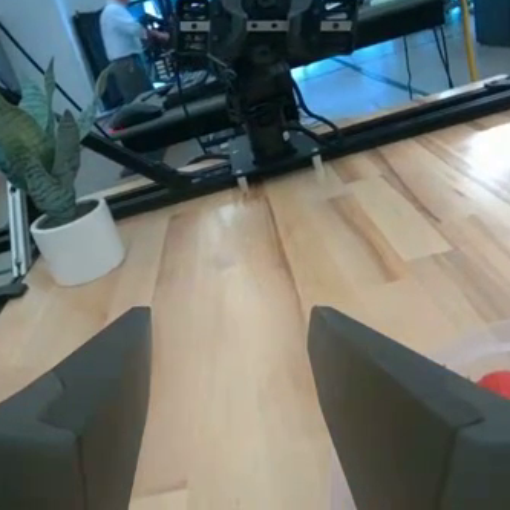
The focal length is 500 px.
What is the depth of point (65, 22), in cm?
525.7
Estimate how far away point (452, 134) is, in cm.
64.2
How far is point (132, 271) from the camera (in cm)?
56.6
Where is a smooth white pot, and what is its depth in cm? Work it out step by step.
Pixel: (80, 247)
Edge pixels: (43, 258), (115, 228)
Apparent size = sqrt((115 - 43)^2 + (258 - 228)^2) = 78 px
Physical size: about 8.9 cm
Distance from the camera = focal length * physical size / apparent size = 500 * 8.9 / 78 = 57.1 cm
